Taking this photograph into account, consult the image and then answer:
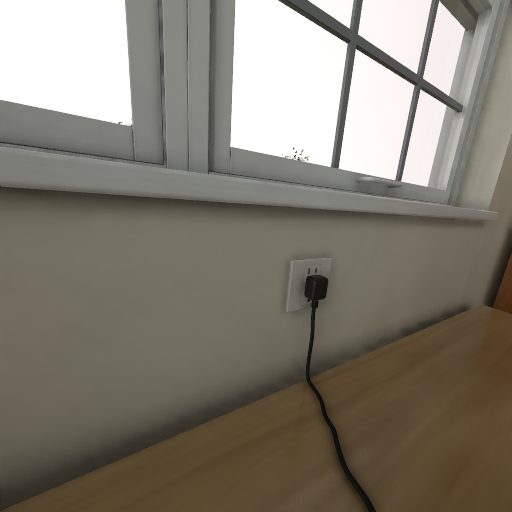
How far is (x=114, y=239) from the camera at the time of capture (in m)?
0.205

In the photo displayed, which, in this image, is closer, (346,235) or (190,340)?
(190,340)

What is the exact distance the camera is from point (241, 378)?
1.063 ft

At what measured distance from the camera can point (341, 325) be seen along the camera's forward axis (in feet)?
1.363

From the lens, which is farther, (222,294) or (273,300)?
(273,300)

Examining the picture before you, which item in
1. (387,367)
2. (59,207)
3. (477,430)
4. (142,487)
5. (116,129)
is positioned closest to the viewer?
(59,207)

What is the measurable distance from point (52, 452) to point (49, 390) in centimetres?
7.6

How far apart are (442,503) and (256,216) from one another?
1.167 feet

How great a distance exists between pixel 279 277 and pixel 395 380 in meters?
0.280

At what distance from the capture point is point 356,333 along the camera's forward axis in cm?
44.8

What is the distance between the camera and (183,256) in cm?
24.0

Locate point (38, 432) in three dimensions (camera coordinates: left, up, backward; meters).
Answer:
(0.217, -0.176, -0.213)

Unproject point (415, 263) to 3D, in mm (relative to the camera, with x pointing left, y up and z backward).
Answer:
(-374, -18, -498)

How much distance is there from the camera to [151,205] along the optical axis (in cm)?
21.3

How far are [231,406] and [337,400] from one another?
0.161 meters

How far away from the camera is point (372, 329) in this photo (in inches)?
18.71

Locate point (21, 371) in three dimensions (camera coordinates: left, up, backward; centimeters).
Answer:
(21.5, -10.6, -19.5)

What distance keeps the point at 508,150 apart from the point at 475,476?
2.647 feet

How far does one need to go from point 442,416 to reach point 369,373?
0.330 feet

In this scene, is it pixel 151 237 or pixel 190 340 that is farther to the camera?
pixel 190 340

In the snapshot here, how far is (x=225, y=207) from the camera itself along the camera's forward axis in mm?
250

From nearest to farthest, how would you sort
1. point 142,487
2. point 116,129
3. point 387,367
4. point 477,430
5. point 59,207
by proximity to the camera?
point 59,207 < point 142,487 < point 116,129 < point 477,430 < point 387,367

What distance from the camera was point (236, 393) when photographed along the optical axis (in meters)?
0.326
